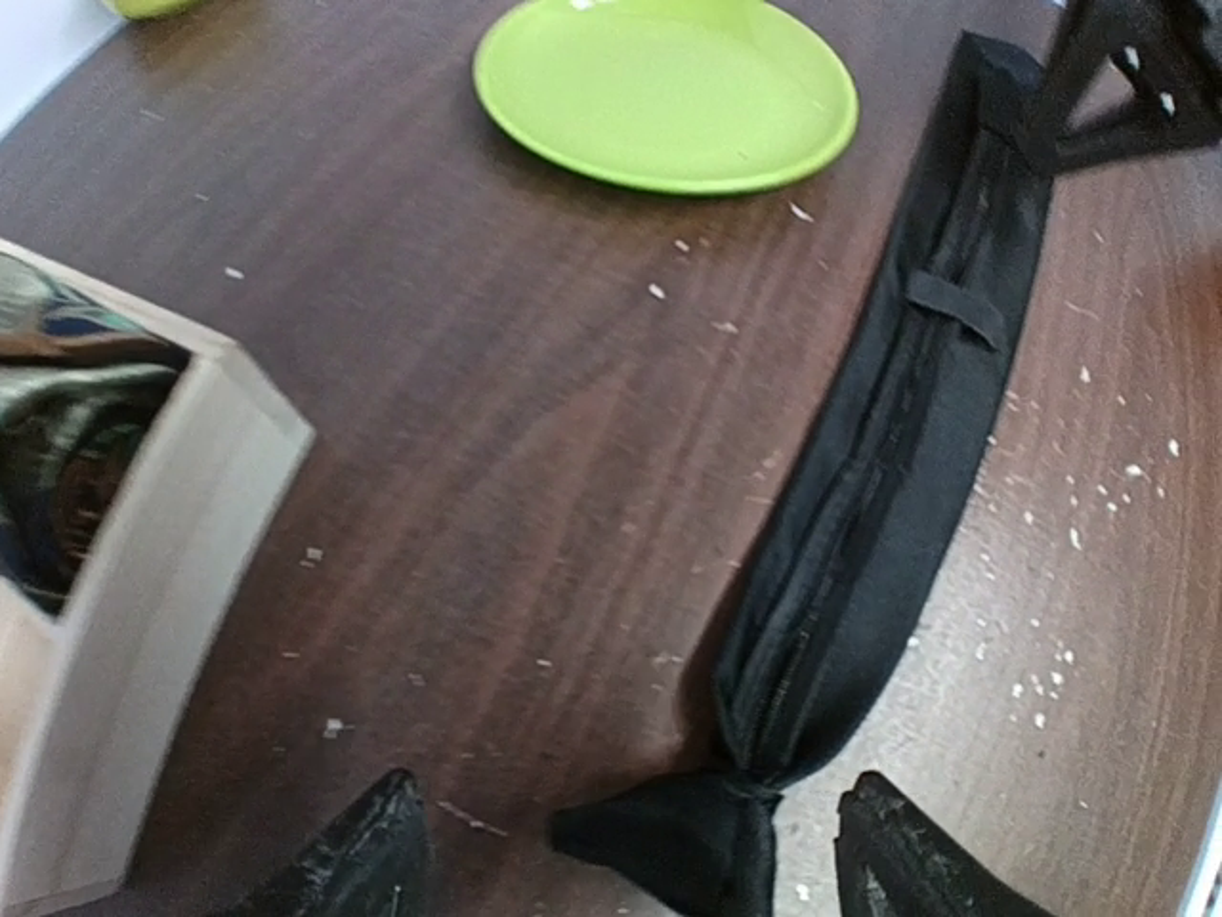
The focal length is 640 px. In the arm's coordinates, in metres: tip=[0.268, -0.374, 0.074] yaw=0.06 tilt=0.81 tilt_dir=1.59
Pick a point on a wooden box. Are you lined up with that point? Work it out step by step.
Wooden box: pixel (100, 677)
Spot straight below the gripper: (622, 779)
Gap right in the picture ≈ -0.124 m
Gap up in the picture ≈ 0.011 m
Picture right, in the arm's axes = (cos(yaw), sin(yaw)) = (cos(0.06), sin(0.06)) = (0.998, 0.060)
Picture up, in the arm's axes = (-sin(yaw), cos(yaw)) = (-0.060, 0.998)
Move = gap right × picture right + gap up × picture up = -0.124 × (0.998, 0.060) + 0.011 × (-0.060, 0.998) = (-0.124, 0.004) m
Goal = tip + move = (0.268, -0.374) + (-0.124, 0.004) = (0.144, -0.370) m
Length of the move = √((-0.124)² + 0.004²) = 0.124 m
Lined up (within 0.02 m)? 0.124 ≥ 0.02, so no
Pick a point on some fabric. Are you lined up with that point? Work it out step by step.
Fabric: pixel (854, 539)
Spot straight below the gripper: (622, 779)
Gap right in the picture ≈ 0.065 m
Gap up in the picture ≈ 0.063 m
Picture right, in the arm's axes = (cos(yaw), sin(yaw)) = (cos(0.06), sin(0.06)) = (0.998, 0.060)
Picture up, in the arm's axes = (-sin(yaw), cos(yaw)) = (-0.060, 0.998)
Move = gap right × picture right + gap up × picture up = 0.065 × (0.998, 0.060) + 0.063 × (-0.060, 0.998) = (0.061, 0.067) m
Goal = tip + move = (0.268, -0.374) + (0.061, 0.067) = (0.329, -0.307) m
Length of the move = √(0.061² + 0.067²) = 0.091 m
Lined up (within 0.02 m)? 0.091 ≥ 0.02, so no
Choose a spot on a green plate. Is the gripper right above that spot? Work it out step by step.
Green plate: pixel (680, 96)
Spot straight below the gripper: (622, 779)
Gap right in the picture ≈ 0.021 m
Gap up in the picture ≈ 0.244 m
Picture right, in the arm's axes = (cos(yaw), sin(yaw)) = (cos(0.06), sin(0.06)) = (0.998, 0.060)
Picture up, in the arm's axes = (-sin(yaw), cos(yaw)) = (-0.060, 0.998)
Move = gap right × picture right + gap up × picture up = 0.021 × (0.998, 0.060) + 0.244 × (-0.060, 0.998) = (0.006, 0.245) m
Goal = tip + move = (0.268, -0.374) + (0.006, 0.245) = (0.274, -0.129) m
Length of the move = √(0.006² + 0.245²) = 0.245 m
Lined up (within 0.02 m)? 0.245 ≥ 0.02, so no
